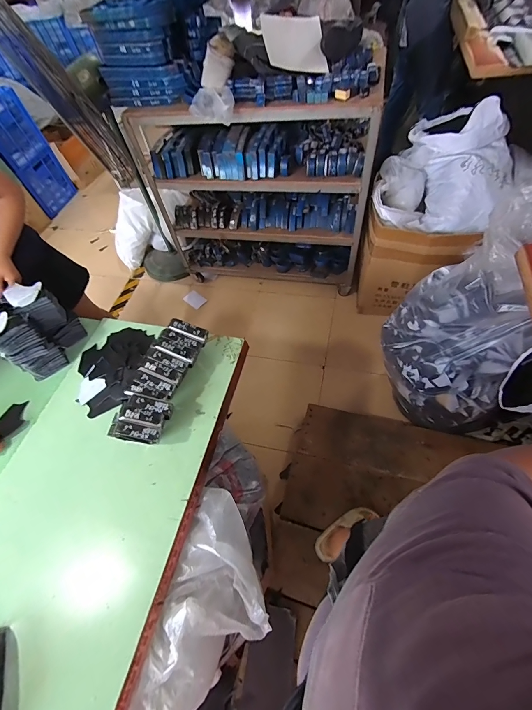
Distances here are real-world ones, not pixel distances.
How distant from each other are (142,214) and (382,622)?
7.632 feet

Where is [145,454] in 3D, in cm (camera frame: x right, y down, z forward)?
(-31.3, 25.9, 80.4)

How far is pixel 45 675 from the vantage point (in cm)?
58.9

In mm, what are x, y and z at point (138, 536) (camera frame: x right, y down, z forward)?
(-295, 419, 713)

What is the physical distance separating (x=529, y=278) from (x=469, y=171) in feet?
3.02

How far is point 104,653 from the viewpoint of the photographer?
1.956 ft

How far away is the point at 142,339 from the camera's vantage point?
100.2 centimetres

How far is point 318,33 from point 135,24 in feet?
2.21

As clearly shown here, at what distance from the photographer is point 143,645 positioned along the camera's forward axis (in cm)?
60.7

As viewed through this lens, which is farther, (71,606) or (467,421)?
(467,421)

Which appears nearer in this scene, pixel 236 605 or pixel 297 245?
pixel 236 605

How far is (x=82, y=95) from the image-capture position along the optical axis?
4.261 feet

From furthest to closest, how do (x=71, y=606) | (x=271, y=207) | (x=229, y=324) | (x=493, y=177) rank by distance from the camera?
(x=229, y=324) → (x=271, y=207) → (x=493, y=177) → (x=71, y=606)

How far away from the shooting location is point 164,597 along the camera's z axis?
2.117 feet

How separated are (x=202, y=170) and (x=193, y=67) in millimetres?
363

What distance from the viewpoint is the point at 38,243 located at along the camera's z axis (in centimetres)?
110.1

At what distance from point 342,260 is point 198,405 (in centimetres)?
131.5

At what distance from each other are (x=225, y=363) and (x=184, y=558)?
1.625 feet

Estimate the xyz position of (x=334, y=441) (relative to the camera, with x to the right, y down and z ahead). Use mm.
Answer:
(306, 384, 1370)

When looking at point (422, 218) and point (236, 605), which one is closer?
point (236, 605)

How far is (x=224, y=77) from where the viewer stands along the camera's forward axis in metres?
1.17

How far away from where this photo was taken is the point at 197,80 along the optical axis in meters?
1.26

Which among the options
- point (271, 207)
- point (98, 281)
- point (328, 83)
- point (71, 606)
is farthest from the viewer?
point (98, 281)
